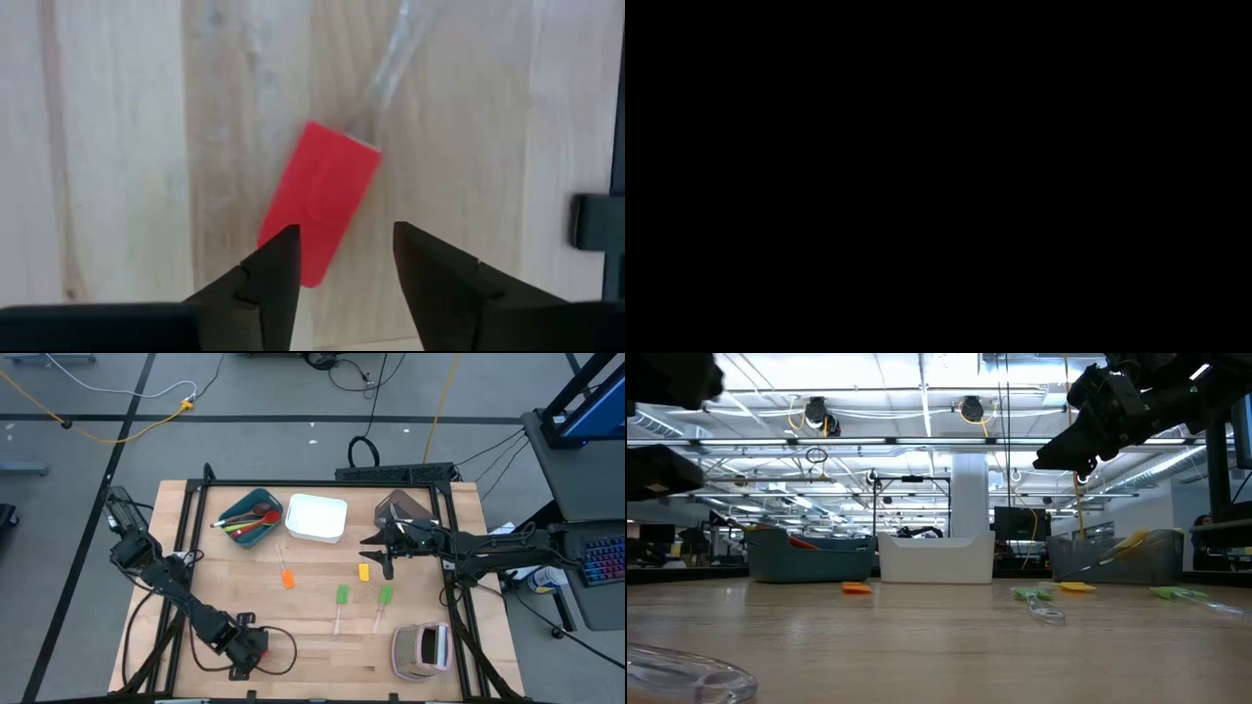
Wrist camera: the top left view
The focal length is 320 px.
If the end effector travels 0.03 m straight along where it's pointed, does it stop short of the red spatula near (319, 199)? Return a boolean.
False
